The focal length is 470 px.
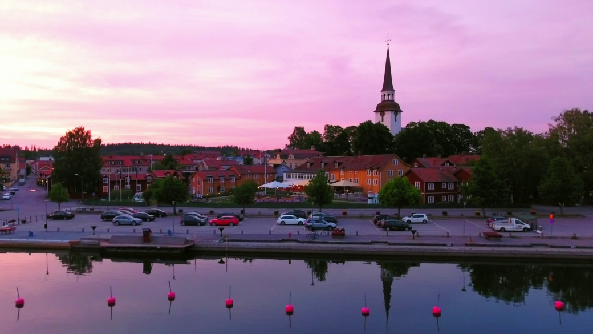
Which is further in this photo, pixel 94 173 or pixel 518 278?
pixel 94 173

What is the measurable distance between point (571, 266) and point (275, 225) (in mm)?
21518

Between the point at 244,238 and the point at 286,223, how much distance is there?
735 centimetres

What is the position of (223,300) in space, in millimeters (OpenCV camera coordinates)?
(-3477, 6293, 22002)

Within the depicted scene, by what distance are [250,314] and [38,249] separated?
2106 cm

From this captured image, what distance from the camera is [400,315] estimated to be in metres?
20.5

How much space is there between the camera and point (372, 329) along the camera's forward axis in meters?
18.8

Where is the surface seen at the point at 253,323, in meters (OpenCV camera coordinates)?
(-1.78, 6.44, 19.22)

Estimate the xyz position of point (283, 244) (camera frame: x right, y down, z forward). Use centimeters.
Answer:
(-90, 533, 3236)

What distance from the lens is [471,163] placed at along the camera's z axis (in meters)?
52.4

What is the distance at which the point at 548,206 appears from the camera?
53.2m

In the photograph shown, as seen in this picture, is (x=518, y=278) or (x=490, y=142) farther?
(x=490, y=142)

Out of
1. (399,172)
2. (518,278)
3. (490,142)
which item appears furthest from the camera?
(399,172)

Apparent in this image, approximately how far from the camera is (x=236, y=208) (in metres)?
50.3

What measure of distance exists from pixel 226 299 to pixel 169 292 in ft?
11.2

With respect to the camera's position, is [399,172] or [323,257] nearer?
[323,257]

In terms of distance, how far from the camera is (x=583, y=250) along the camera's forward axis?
30.7 meters

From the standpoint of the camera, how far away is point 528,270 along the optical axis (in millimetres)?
28879

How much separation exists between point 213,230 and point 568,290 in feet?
80.0

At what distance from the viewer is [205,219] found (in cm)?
4087

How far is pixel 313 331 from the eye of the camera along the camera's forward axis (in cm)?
1851

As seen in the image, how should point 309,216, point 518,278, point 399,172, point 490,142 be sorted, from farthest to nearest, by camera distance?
1. point 399,172
2. point 490,142
3. point 309,216
4. point 518,278

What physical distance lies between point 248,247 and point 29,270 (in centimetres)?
1351
